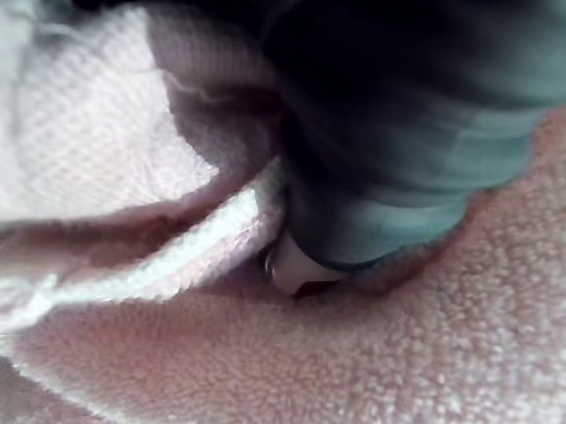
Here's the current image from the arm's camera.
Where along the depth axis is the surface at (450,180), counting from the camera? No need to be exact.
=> Close to 7 centimetres.
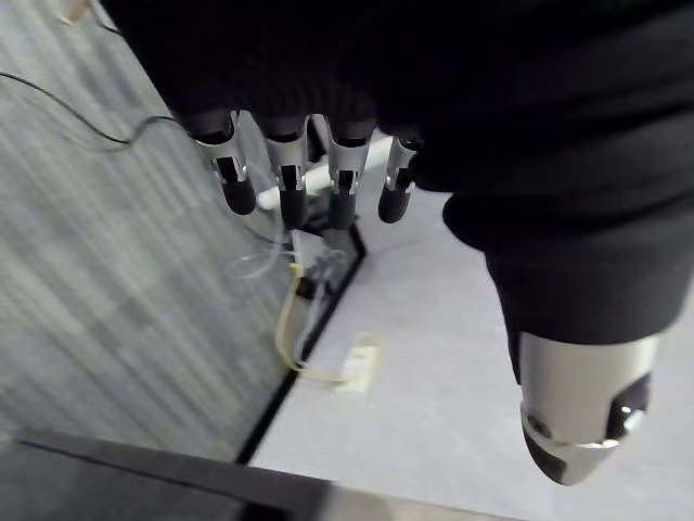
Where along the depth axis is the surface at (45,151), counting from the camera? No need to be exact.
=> Close to 56 centimetres.
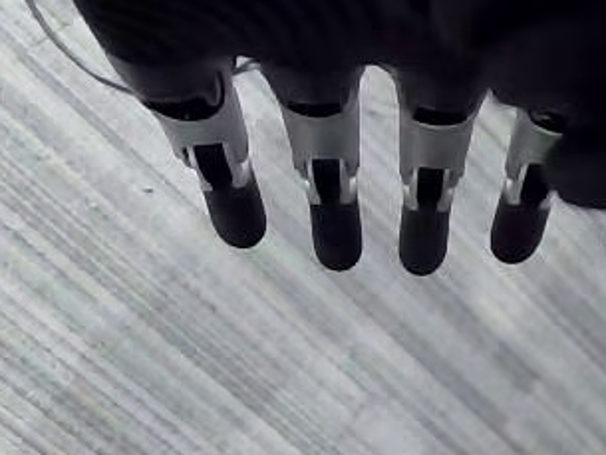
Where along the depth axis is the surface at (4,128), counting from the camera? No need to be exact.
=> Close to 67 centimetres.
